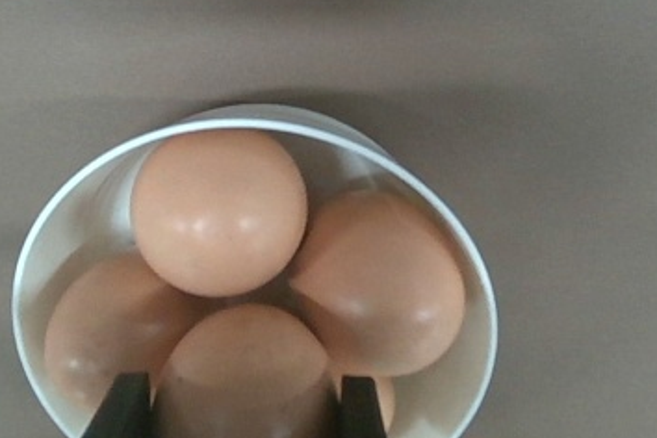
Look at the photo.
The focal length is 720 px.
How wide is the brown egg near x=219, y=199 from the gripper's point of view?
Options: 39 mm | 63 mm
39 mm
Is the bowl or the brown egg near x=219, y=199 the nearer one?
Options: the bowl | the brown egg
the brown egg
